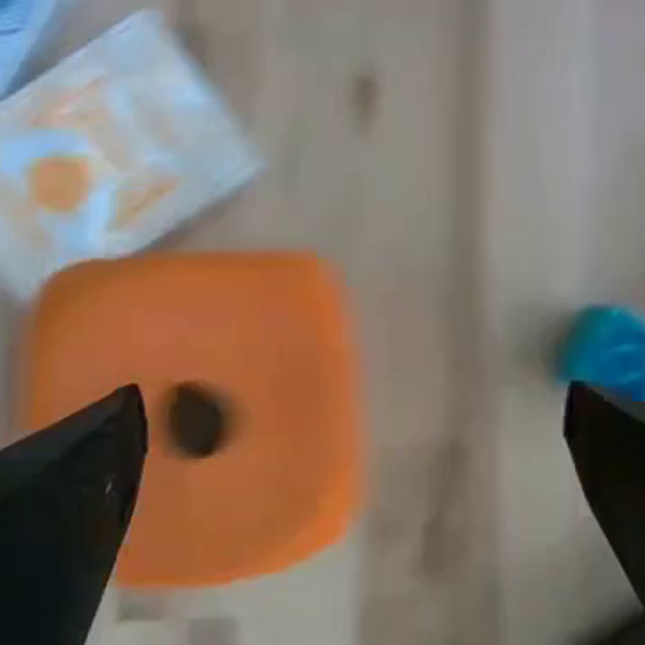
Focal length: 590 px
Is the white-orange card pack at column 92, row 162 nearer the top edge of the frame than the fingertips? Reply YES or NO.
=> YES
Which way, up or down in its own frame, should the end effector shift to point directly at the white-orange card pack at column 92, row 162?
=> up
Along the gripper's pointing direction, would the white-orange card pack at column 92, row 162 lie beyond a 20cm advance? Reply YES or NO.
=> NO
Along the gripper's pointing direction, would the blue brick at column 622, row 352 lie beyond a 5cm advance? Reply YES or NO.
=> YES
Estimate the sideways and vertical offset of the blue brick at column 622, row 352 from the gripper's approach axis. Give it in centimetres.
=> right 10.3 and down 3.2
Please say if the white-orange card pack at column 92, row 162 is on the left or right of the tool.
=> left
